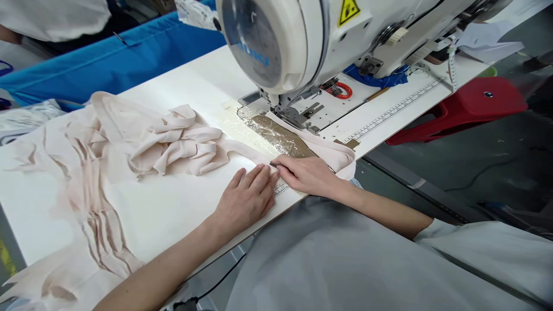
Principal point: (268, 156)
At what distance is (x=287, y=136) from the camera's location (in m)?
0.303

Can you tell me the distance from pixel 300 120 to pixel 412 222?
0.305 metres

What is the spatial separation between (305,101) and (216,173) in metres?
0.299

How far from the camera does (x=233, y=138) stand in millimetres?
306

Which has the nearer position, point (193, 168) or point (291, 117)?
point (193, 168)

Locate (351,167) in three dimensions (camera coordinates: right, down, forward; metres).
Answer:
(0.162, 0.029, 0.266)

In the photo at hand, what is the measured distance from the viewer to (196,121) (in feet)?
1.049

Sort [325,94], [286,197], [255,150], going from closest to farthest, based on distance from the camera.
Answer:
[286,197]
[255,150]
[325,94]

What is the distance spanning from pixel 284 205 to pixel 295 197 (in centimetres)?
2.9

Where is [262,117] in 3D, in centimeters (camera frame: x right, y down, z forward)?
(-1.3, -11.7, 31.9)

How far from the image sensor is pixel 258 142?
0.303 m

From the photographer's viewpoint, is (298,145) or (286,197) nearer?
(286,197)

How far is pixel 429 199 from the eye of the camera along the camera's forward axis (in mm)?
957

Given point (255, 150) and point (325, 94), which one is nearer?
point (255, 150)

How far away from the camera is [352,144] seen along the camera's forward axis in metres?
0.296

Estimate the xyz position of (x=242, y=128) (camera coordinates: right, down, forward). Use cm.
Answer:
(-5.8, -8.3, 31.3)

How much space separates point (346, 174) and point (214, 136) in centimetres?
28.5

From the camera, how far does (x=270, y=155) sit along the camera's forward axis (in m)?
0.295

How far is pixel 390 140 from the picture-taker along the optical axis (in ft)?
3.385

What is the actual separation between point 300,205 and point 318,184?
7.53 inches

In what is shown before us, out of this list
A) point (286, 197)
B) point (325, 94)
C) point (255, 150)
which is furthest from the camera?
point (325, 94)

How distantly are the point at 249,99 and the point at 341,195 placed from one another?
1.093 feet

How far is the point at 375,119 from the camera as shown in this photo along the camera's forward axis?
0.311m
